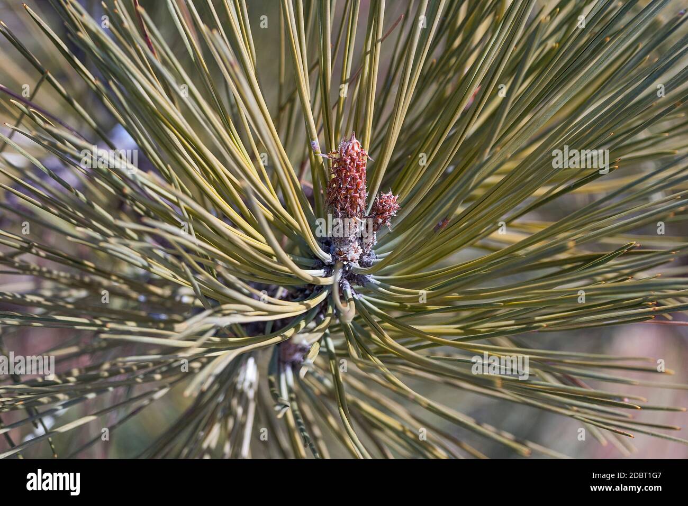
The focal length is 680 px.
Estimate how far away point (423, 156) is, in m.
0.198
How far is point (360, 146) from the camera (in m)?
0.193
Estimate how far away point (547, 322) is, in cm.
18.5
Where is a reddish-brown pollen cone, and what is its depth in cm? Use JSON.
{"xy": [348, 180], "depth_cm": 19.2}
